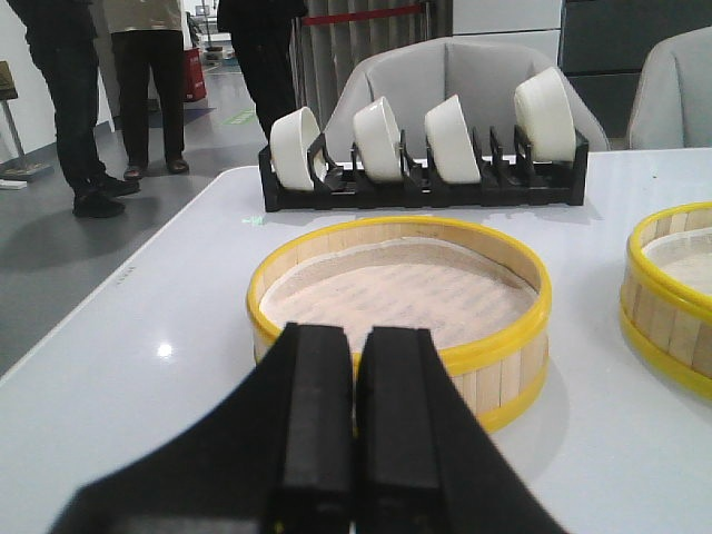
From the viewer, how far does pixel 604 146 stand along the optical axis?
88.6 cm

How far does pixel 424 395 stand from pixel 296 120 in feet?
2.14

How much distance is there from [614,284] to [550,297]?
0.17 meters

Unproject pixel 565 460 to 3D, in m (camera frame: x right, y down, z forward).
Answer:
(0.122, 0.127, 0.322)

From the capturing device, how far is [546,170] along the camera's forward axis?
685 millimetres

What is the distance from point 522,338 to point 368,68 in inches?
30.87

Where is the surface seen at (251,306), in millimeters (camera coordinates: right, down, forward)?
(-73, 45, 379)

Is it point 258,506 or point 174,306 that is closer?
point 258,506

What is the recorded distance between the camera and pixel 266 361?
97 millimetres

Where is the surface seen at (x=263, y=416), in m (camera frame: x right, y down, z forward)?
(-0.014, 0.026, 0.081)

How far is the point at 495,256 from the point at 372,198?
0.27 m

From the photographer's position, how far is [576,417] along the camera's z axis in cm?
35.2

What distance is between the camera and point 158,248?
64.2 centimetres

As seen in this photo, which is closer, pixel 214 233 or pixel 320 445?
pixel 320 445

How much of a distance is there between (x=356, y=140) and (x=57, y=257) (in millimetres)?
2372

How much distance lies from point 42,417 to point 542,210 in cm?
55.2

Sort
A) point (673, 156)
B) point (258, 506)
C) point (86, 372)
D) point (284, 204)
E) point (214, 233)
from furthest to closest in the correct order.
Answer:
point (673, 156) → point (284, 204) → point (214, 233) → point (86, 372) → point (258, 506)

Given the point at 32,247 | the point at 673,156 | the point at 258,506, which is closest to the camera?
the point at 258,506

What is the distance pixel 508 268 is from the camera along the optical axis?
0.45m

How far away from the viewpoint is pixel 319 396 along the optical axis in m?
0.09

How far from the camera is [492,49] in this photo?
0.99 m

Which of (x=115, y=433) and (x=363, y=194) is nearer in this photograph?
(x=115, y=433)

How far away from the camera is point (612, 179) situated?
29.54 inches
